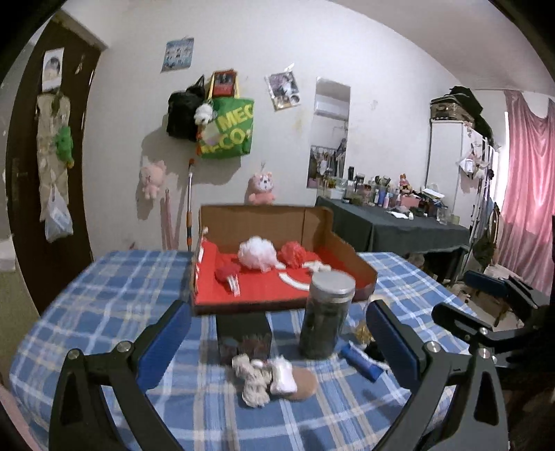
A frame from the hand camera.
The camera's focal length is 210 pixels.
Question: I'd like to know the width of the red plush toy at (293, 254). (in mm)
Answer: 70 mm

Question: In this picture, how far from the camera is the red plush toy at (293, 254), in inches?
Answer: 20.9 in

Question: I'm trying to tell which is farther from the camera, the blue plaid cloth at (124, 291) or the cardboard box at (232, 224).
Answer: The cardboard box

